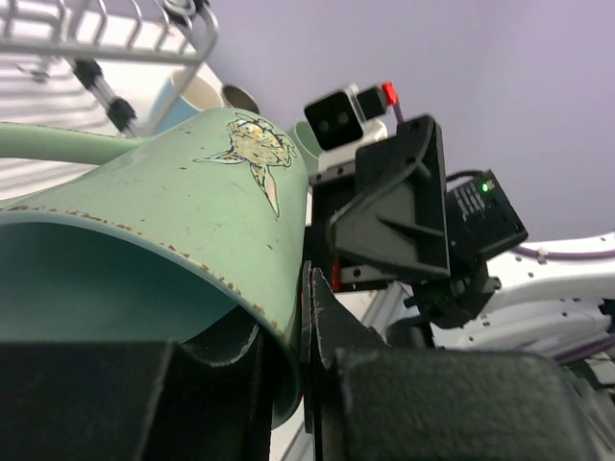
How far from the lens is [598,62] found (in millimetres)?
589

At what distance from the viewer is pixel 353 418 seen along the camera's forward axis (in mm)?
33

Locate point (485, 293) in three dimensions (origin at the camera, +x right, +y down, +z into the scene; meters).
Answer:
(0.156, 0.054, 0.338)

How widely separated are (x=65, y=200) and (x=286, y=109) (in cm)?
77.7

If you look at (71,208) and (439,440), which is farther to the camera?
(71,208)

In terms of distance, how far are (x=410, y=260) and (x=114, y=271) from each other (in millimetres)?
136

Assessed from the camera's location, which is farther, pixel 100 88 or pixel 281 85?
pixel 281 85

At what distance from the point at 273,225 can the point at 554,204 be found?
0.716 m

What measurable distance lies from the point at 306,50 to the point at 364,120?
55.4 centimetres

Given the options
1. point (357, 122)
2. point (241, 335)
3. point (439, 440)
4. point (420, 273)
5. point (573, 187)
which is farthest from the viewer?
point (573, 187)

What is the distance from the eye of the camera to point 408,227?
0.200m

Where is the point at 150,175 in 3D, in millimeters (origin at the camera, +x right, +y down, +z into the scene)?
(-47, -17, 108)

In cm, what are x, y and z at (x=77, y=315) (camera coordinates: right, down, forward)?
(-8.2, 2.8, 12.9)

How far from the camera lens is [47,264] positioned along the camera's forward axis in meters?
0.121

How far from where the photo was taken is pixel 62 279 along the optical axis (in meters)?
0.126

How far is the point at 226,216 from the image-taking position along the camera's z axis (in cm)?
10.4

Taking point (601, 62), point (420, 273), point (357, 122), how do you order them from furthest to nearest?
point (601, 62), point (357, 122), point (420, 273)

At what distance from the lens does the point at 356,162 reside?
0.868ft

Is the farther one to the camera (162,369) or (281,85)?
(281,85)

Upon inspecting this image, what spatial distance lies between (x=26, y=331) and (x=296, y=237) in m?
0.091

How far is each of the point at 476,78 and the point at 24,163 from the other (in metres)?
0.685

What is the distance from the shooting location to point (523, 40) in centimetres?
61.5

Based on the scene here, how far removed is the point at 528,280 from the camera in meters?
0.353
